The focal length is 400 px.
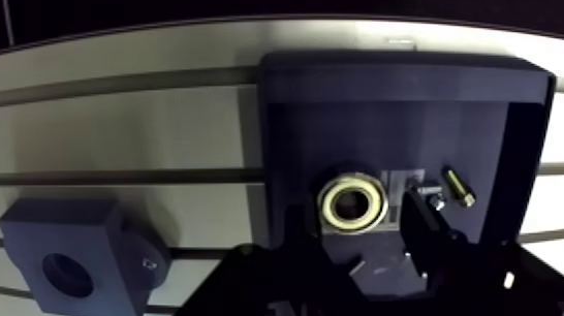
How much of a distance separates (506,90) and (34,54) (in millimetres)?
217

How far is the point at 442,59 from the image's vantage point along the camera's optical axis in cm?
14.8

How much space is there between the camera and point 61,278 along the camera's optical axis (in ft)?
0.669

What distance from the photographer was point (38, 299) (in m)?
0.207

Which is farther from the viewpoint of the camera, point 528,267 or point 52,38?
point 52,38

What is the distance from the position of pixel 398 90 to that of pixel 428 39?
0.130ft

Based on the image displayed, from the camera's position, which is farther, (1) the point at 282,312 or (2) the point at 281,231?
(1) the point at 282,312

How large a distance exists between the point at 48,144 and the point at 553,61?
10.52 inches

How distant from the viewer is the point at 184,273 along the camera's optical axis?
0.224 metres

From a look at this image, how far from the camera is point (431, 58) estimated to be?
0.149m

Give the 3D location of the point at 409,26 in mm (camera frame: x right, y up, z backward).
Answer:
(55, 58, -160)

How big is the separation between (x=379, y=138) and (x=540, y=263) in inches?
3.59

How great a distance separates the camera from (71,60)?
0.167 metres

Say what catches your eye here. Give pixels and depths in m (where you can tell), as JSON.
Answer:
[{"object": "bearing", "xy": [352, 204], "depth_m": 0.184}, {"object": "dark tray", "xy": [373, 105]}]

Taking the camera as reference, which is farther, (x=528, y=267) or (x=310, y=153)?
(x=310, y=153)

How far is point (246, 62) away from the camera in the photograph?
0.169 meters

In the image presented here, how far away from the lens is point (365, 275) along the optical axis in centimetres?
21.3

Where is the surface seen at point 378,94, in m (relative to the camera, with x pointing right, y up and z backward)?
(0.036, 0.024, -0.144)
